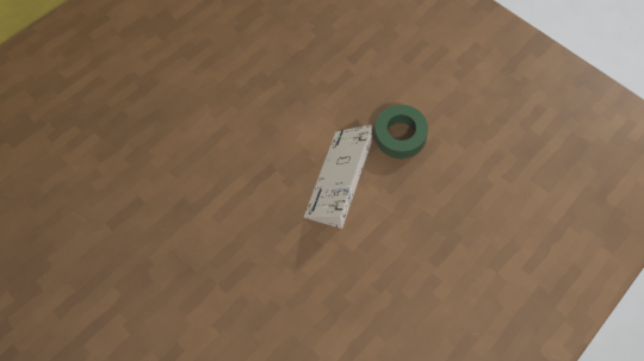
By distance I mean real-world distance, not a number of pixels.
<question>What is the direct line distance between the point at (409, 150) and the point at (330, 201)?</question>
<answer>10.1cm</answer>
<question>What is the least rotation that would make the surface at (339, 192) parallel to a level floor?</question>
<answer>43°</answer>
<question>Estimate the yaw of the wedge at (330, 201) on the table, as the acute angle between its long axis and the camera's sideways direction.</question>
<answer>71°</answer>
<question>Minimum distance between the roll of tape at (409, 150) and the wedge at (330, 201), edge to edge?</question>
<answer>0.5cm</answer>
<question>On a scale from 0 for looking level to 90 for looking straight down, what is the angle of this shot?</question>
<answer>66°</answer>
